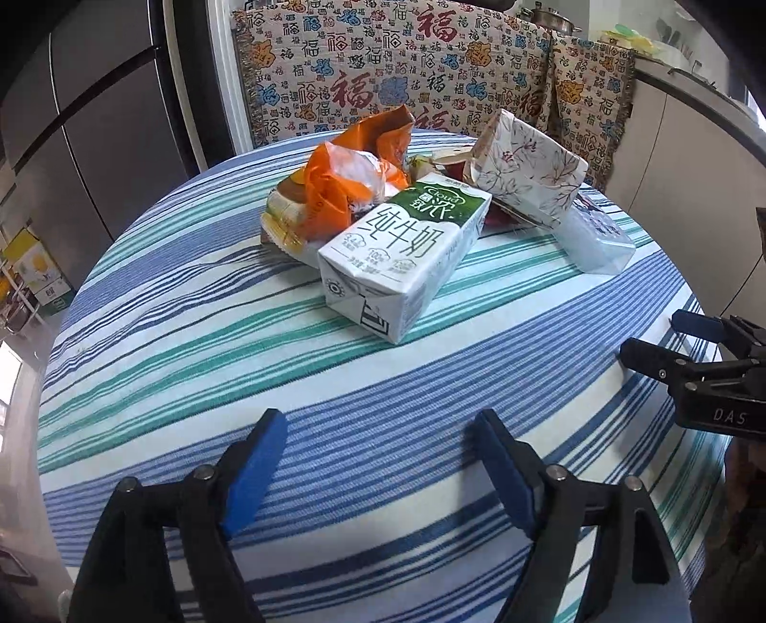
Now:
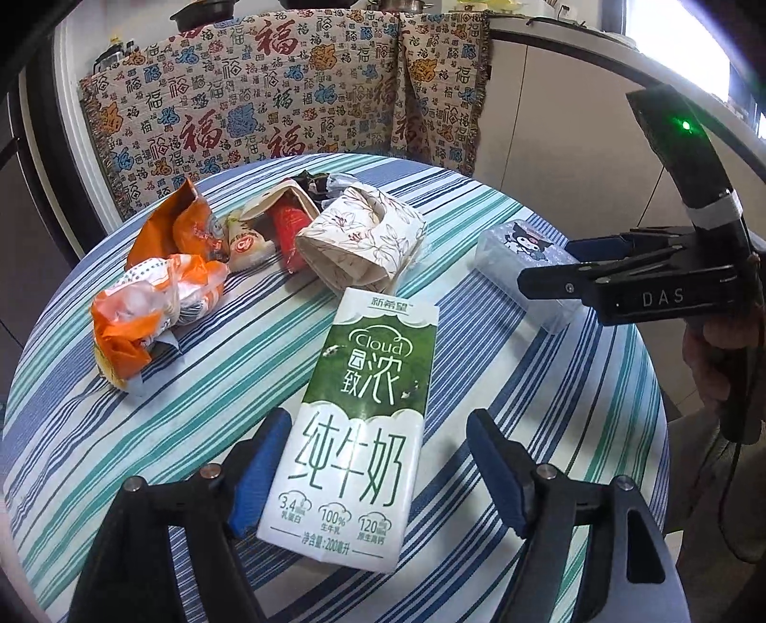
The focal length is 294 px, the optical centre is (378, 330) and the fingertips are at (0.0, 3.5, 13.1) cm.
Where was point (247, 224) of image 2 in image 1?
[444, 168]
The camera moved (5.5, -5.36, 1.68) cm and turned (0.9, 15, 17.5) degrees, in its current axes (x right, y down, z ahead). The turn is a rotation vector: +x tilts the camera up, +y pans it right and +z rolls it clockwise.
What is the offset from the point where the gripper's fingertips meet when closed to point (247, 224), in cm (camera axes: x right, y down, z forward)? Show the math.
In image 1: (444, 168)
Lens distortion: too large to triangulate
Estimated depth ≈ 21.7 cm
Right of the camera ≈ -10.9 cm
Down from the camera ≈ -8.8 cm
Offset = (right, down, depth) − fingertips = (-10.9, -8.8, 21.7) − (0.0, 3.5, 13.1) = (-10.9, -12.3, 8.6) cm
Between the fingers? no
